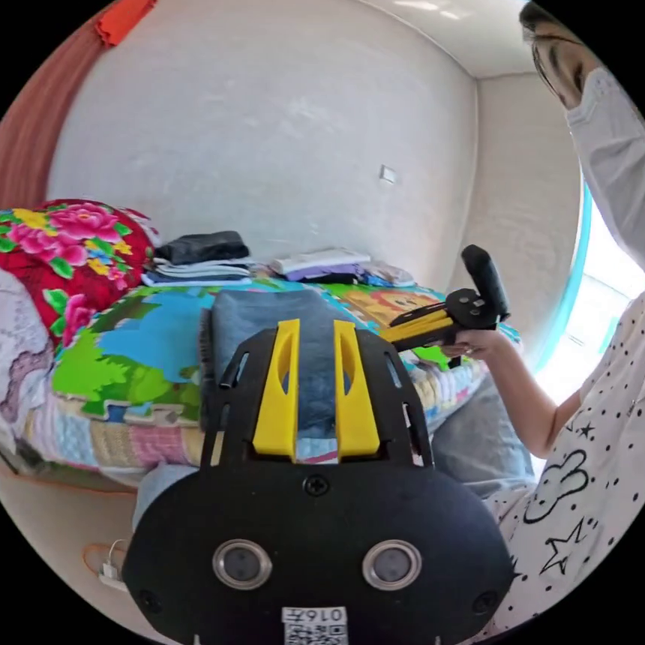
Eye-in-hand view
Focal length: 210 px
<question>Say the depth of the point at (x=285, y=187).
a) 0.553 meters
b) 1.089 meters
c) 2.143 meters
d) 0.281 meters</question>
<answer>b</answer>
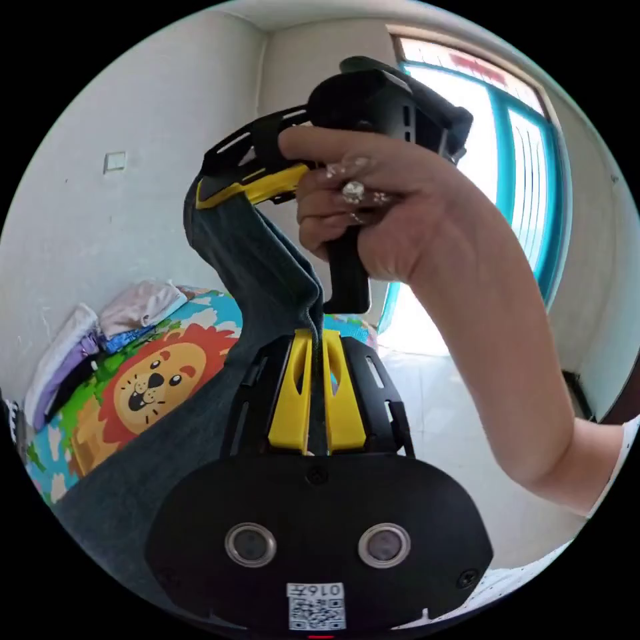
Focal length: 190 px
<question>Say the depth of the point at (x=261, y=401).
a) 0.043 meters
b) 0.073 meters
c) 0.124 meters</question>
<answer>b</answer>
